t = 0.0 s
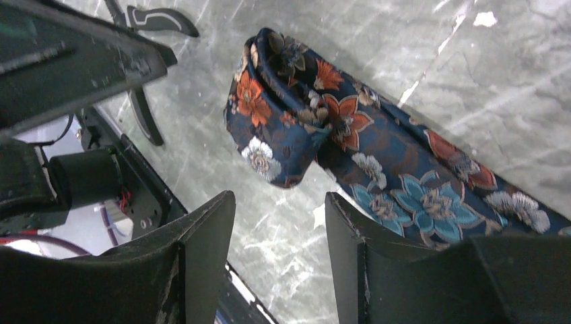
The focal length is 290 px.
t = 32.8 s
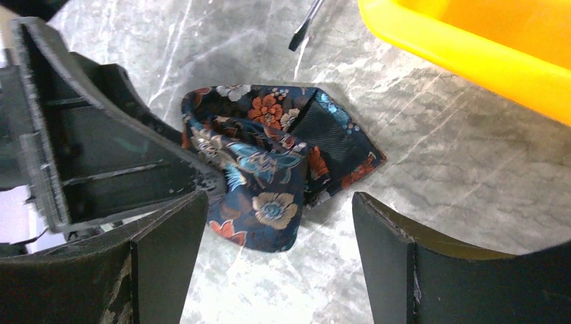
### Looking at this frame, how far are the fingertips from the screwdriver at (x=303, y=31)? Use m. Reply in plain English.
Around 0.101m to the screwdriver at (x=303, y=31).

